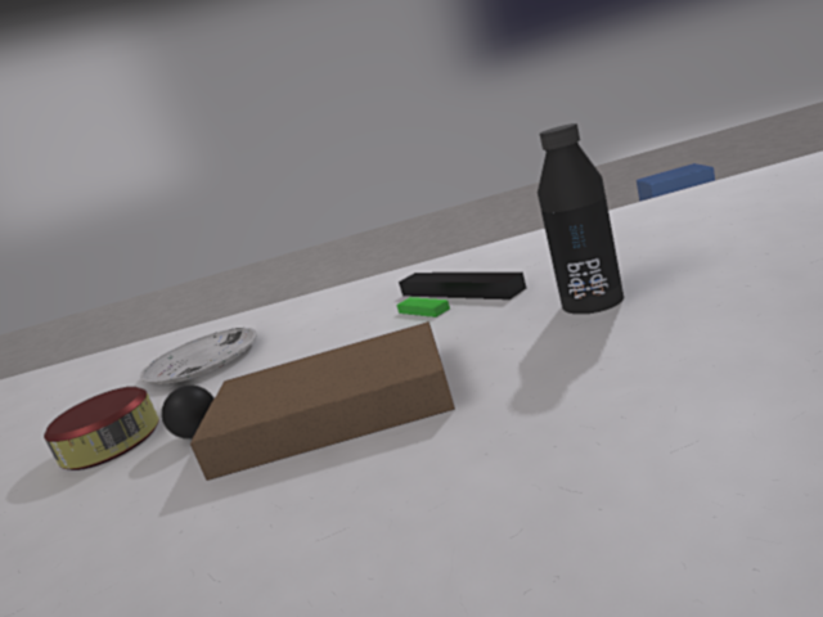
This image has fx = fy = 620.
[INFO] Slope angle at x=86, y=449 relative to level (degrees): 90 degrees
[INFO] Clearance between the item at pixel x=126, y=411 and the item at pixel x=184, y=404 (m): 0.03 meters
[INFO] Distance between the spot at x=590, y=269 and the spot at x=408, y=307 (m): 0.20 meters
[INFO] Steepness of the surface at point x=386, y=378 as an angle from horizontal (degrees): 1 degree
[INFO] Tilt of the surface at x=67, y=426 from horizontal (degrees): 1 degree
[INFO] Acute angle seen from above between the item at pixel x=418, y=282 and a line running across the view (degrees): 45 degrees
